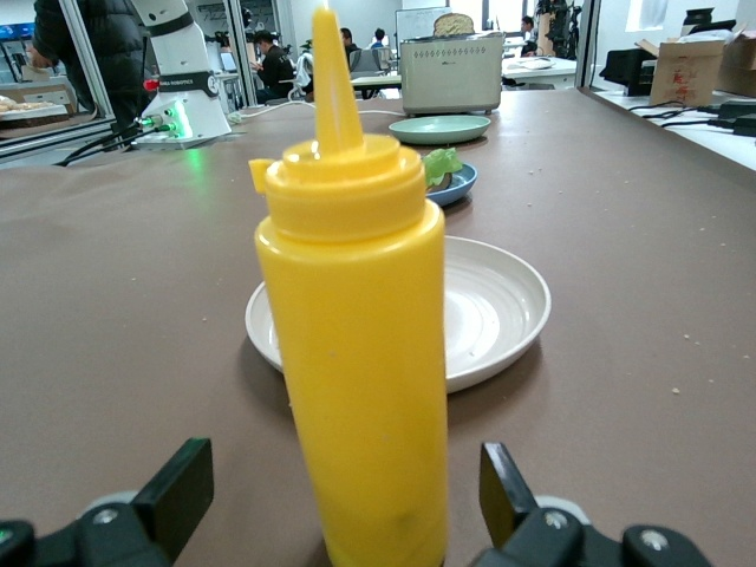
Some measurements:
**Please report the left/right offset of the yellow squeeze bottle at column 354, row 354 from the gripper. Use a full sentence.**
The side offset from the fingertips to the yellow squeeze bottle at column 354, row 354 works out to 0.004 meters right.

**Which vertical adjustment, up or down in the camera picture, aims the jaws straight at the yellow squeeze bottle at column 354, row 354? Use a full sentence.**
To line up on the yellow squeeze bottle at column 354, row 354, the camera view shows the gripper should go up.

**What do the fingertips have to move, sideways, up/down and forward/back, to reach the beige plate at column 496, row 307? Use a full sentence.**
From the current fingertip position, the beige plate at column 496, row 307 is reached by moving 0.092 meters right, 0.027 meters up and 0.154 meters forward.

**What distance is the yellow squeeze bottle at column 354, row 354 from the camera at? Use a full sentence.**
In camera coordinates, the yellow squeeze bottle at column 354, row 354 has a depth of 0.108 meters.

